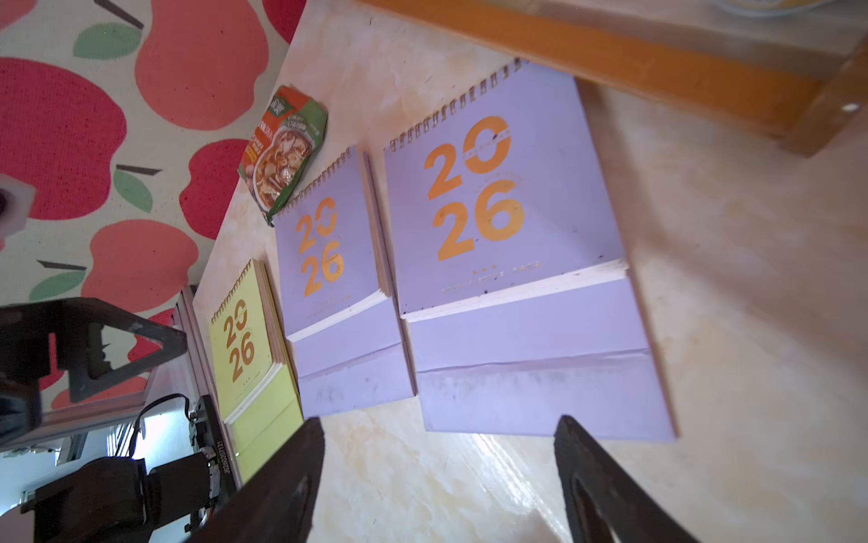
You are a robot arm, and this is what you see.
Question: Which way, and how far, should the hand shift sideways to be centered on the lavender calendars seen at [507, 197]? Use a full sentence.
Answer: I need to move sideways to line up with the lavender calendars seen at [507, 197], and the move is 4.6 centimetres right.

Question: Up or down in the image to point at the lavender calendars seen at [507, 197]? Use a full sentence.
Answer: In my own camera frame, to point at the lavender calendars seen at [507, 197] I have to go up.

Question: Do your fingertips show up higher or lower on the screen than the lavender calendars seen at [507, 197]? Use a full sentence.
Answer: The fingertips are lower in the frame.

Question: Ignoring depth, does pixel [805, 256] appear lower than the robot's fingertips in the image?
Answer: No.

